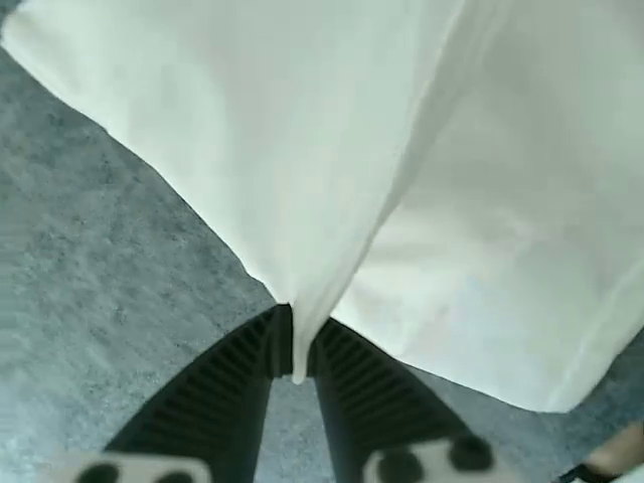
From the camera's viewpoint, is the point at (168,287) closer in than the point at (236,32)? no
which one closer to camera, the point at (191,214) or the point at (182,360)? The nearer one is the point at (191,214).
The point at (612,283) and the point at (106,341): which one is nearer to the camera? The point at (612,283) is nearer.
What's the spatial distance between the point at (182,360) and the point at (106,341) in centimetres? Best guess: 3.6 centimetres.
What's the camera depth reading for the point at (79,418) in centimetres? I'd estimate 23.7 centimetres.
Using depth, how far is the point at (79,418) from the point at (612,283) in centimetres? Approximately 25.6 centimetres.
